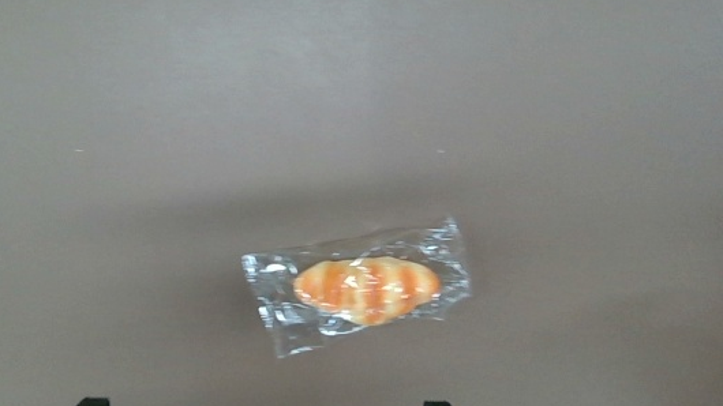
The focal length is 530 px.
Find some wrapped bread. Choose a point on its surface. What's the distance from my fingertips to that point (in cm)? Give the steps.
Where the fingertips would meet: pixel (261, 382), depth ≈ 16.3 cm
Wrapped bread: pixel (362, 288), depth ≈ 47.1 cm
Forward = object depth - fingertip depth = 47.1 - 16.3 = 30.8 cm
Right of the fingertips ≈ 6.6 cm
Down from the fingertips ≈ 1.4 cm
Straight-line distance = sqrt(forward^2 + right^2 + down^2) = sqrt(30.8^2 + 6.6^2 + 1.4^2) = 31.5 cm
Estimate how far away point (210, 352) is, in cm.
51.8
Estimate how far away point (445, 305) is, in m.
0.49
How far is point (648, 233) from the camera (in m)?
0.50
